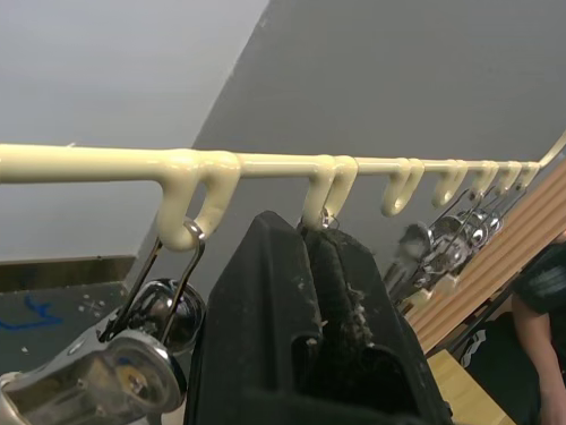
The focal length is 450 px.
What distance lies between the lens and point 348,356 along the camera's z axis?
2.57 inches

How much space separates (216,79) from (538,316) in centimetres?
87.6

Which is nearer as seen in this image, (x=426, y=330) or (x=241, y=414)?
(x=241, y=414)

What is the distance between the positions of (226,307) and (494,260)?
47.9cm

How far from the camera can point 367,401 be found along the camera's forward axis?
64 mm

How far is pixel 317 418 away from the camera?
0.048 m

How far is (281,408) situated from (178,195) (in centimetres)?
4.4

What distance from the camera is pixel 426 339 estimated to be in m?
0.557

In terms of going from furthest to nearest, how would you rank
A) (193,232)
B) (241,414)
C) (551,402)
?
(551,402), (193,232), (241,414)

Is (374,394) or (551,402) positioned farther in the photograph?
(551,402)

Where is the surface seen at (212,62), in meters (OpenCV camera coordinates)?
(-0.156, -0.329, 0.968)

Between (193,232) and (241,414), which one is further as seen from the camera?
(193,232)

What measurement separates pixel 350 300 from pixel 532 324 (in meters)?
1.089

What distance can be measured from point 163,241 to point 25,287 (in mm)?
1061

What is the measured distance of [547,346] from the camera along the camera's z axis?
3.226 feet

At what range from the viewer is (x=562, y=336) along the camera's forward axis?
0.971 metres

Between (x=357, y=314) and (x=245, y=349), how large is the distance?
1.8 centimetres

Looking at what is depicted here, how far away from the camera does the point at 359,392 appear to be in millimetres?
64

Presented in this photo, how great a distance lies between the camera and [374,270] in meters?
0.080

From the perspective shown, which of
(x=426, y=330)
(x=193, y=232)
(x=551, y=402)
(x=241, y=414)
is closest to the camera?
(x=241, y=414)

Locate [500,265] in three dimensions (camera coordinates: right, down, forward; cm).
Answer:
(23.1, 5.6, 48.7)

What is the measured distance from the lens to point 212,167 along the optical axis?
0.267ft

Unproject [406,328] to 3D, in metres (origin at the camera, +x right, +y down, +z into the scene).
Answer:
(0.020, 0.019, 0.074)
